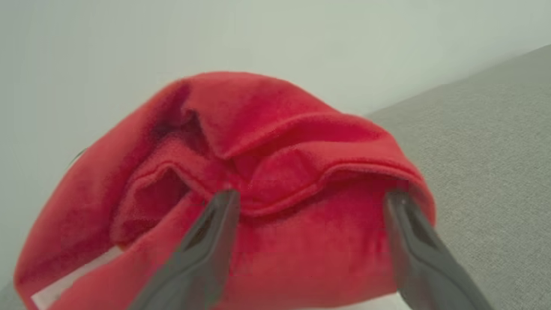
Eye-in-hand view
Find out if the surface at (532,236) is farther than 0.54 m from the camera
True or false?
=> False.
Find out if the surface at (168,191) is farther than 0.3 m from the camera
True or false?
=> False.
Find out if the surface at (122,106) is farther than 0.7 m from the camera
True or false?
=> False.
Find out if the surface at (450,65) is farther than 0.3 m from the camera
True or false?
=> True.
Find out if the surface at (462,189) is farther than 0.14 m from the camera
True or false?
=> True.
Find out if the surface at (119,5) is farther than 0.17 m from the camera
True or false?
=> True.
